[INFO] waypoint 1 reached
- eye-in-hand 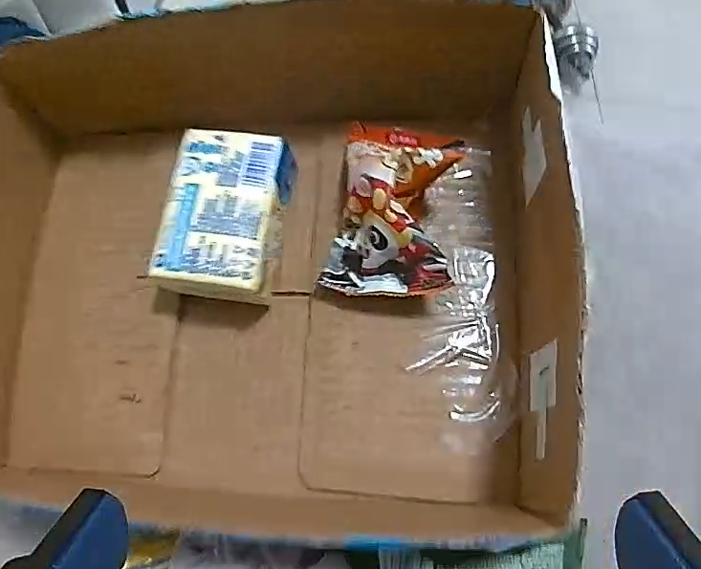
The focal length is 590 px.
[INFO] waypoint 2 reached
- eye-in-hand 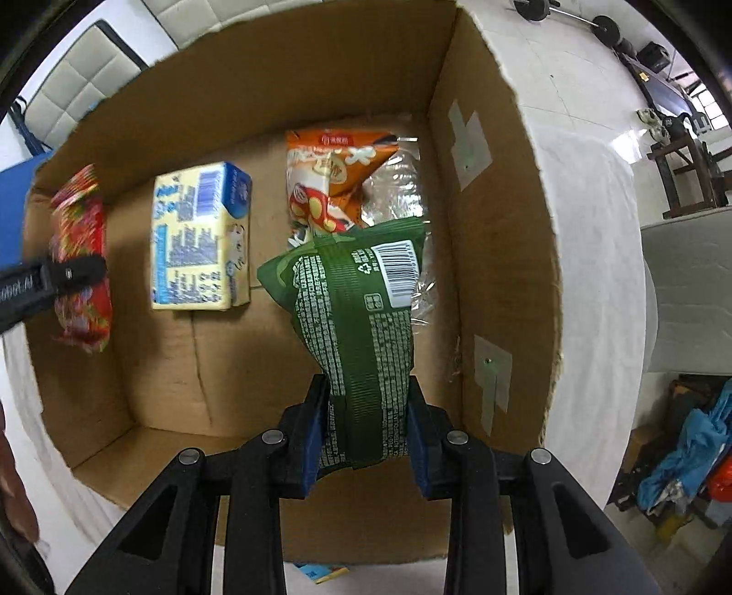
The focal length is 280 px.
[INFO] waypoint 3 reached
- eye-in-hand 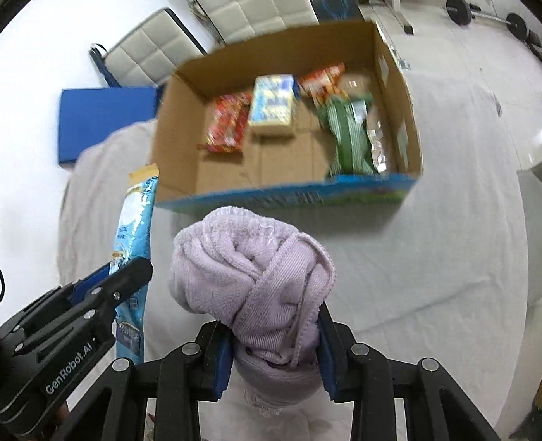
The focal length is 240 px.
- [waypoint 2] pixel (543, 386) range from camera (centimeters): 9
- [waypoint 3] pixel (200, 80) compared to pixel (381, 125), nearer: pixel (381, 125)
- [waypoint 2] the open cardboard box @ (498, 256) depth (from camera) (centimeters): 11
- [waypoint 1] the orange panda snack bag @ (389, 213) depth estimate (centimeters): 30
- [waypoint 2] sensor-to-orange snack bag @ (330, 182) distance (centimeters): 13
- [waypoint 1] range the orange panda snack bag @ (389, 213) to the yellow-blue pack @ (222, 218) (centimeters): 9
